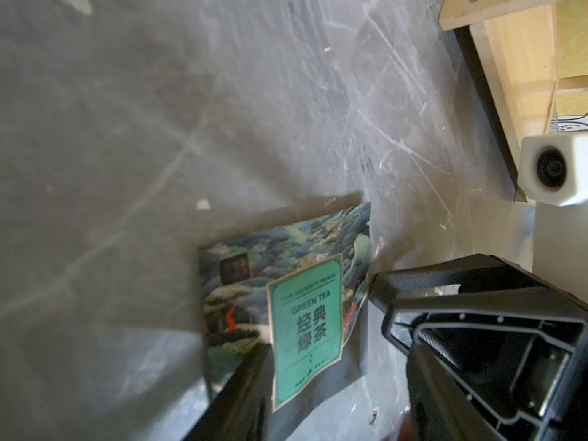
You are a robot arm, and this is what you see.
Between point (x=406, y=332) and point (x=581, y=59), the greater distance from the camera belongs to point (x=581, y=59).
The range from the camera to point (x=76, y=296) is 0.076 metres.
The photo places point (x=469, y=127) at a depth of 0.212 metres.
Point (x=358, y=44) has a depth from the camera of 0.118 metres.
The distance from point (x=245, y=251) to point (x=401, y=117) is 0.110 metres.
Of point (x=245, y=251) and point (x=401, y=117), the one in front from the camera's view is point (x=245, y=251).
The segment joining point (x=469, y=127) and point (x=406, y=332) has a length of 0.174 metres.
